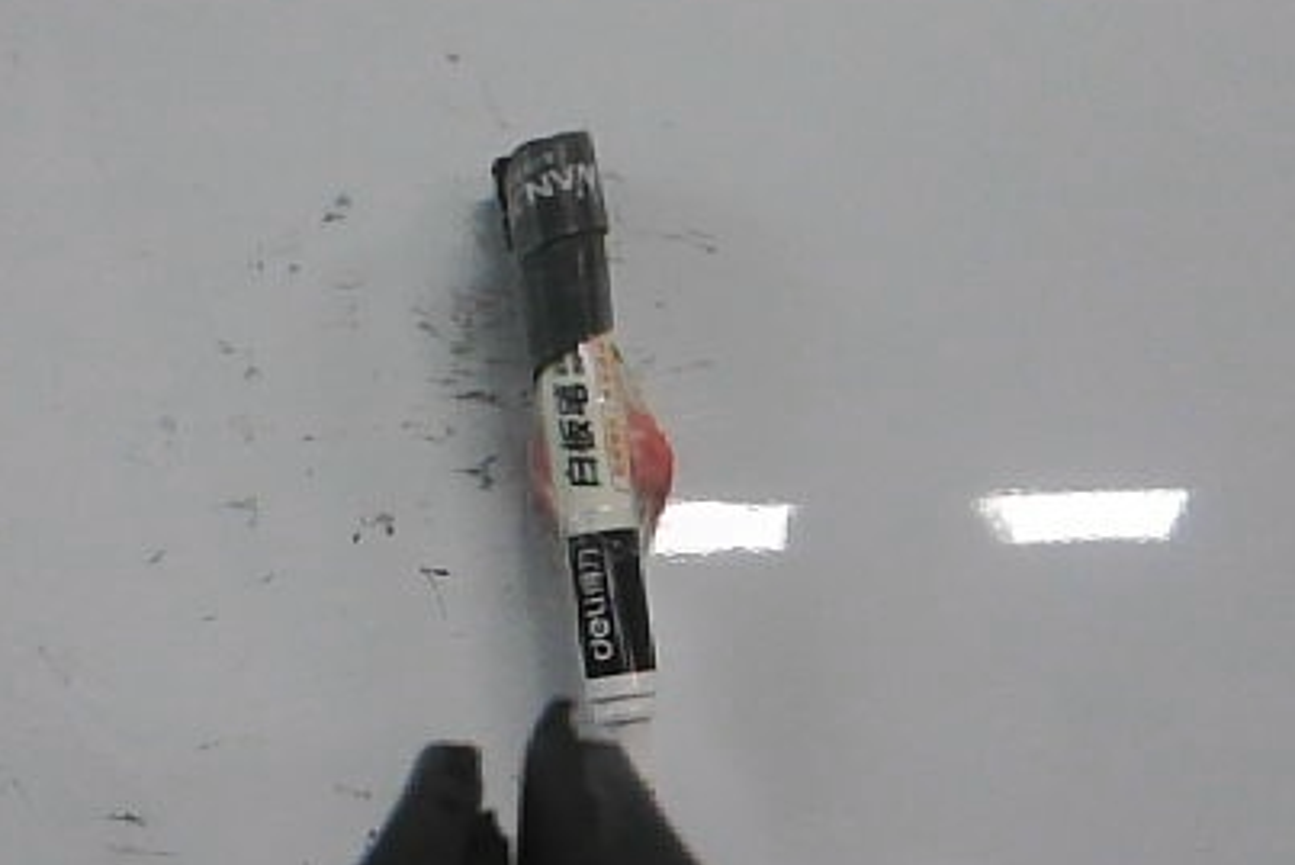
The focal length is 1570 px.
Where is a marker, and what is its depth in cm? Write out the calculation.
Location: (596, 432)
Edges: (541, 138), (651, 703)
Apparent span = √((651 - 541)² + (703 - 138)²) = 576 px
Actual span ≈ 11.4 cm
Distance = focal length × actual span / apparent span = 1570 × 11.4 / 576 = 31.1 cm
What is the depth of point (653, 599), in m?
0.330
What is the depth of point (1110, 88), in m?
0.337
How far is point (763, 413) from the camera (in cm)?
33.4
